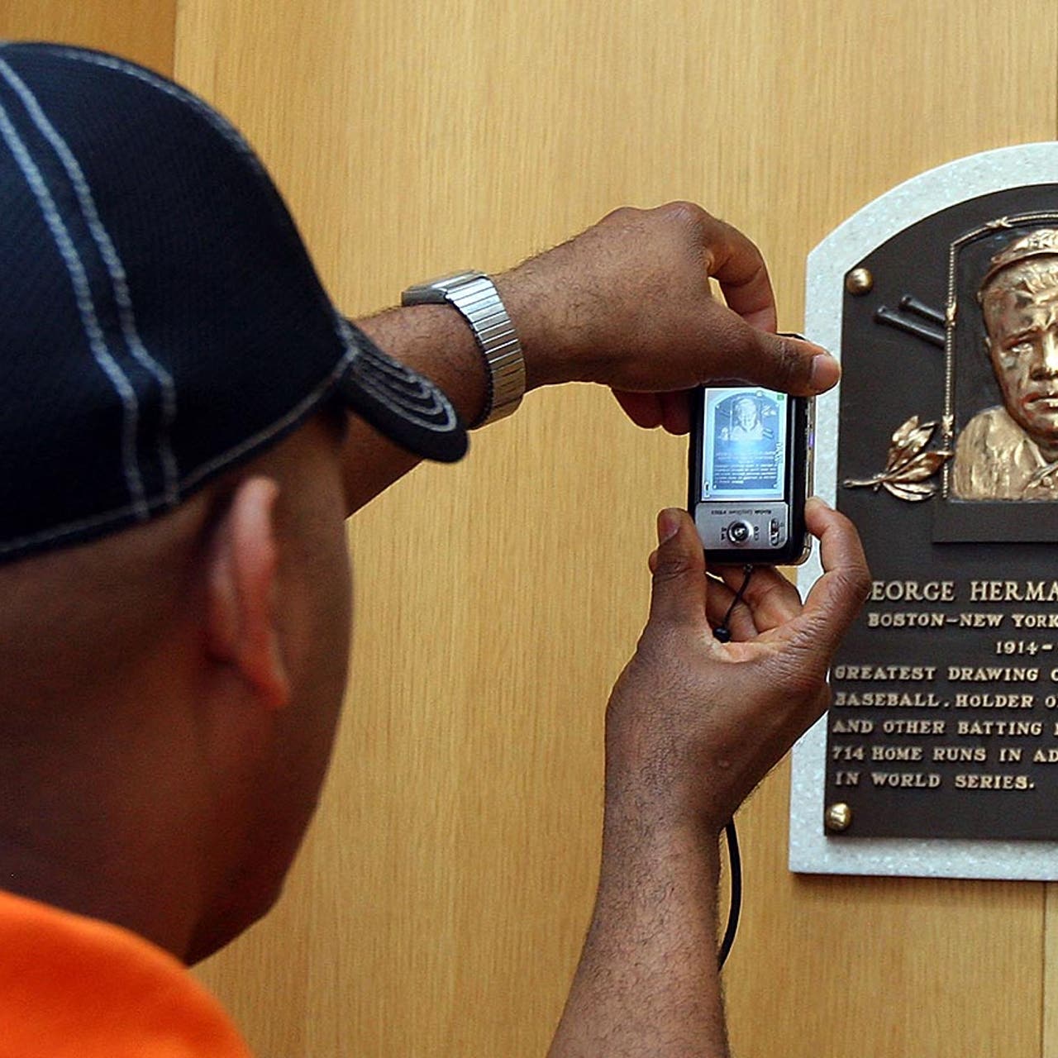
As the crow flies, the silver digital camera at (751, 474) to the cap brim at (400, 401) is 362 mm.
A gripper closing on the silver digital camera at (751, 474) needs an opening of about 53 mm.
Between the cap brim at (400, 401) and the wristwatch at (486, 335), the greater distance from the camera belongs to the wristwatch.
